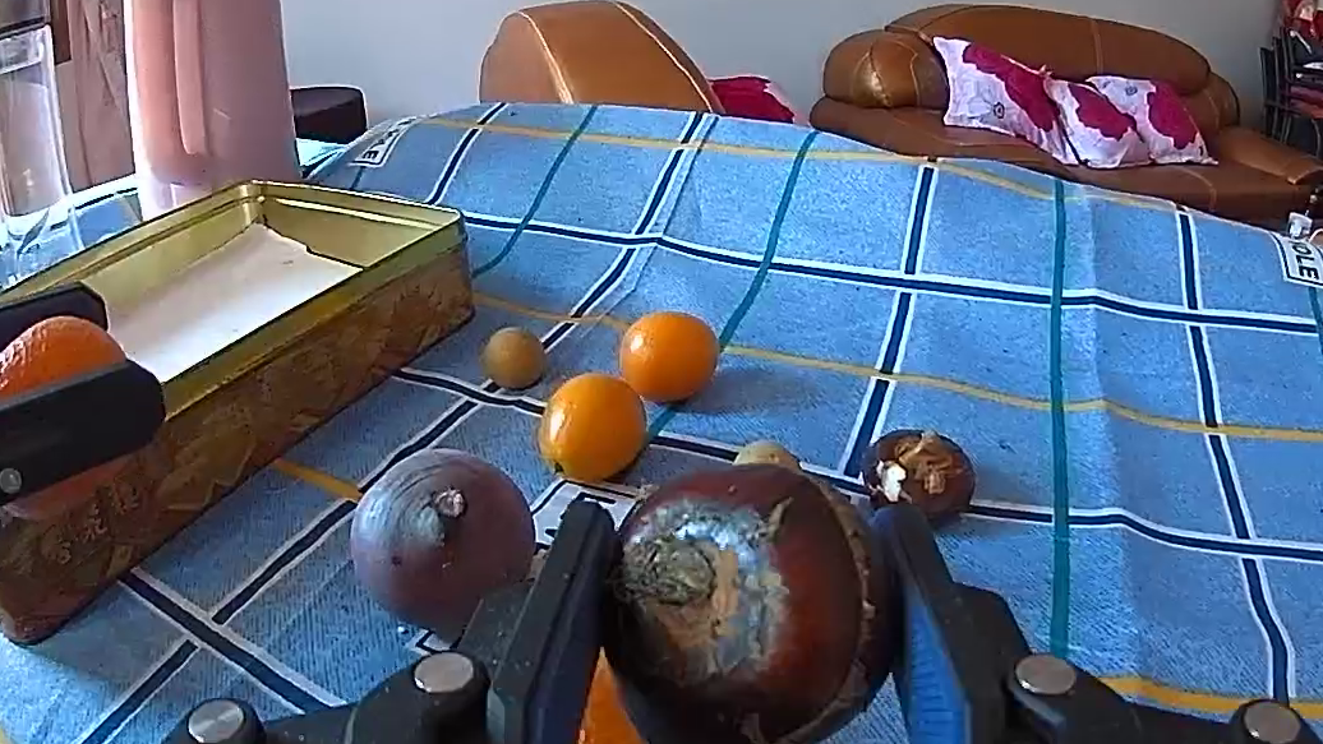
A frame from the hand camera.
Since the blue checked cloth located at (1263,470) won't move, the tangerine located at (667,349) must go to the right in the image to meet it.
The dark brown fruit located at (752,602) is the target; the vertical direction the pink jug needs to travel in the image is down.
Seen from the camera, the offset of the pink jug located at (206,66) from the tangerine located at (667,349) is 330 millimeters to the left, 183 millimeters up and 111 millimeters forward.
